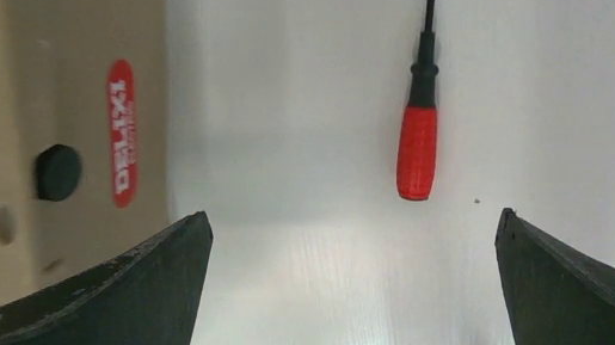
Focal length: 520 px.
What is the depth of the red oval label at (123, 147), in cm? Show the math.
Actual span ≈ 7.8 cm
Edges: (119, 60), (127, 205)
Span in pixels = √((127 − 119)² + (205 − 60)²) = 145 px
Distance = focal length × actual span / span in pixels = 520 × 7.8 / 145 = 28.0 cm
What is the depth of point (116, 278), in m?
0.095
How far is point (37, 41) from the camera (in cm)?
15.8
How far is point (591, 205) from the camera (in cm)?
31.7
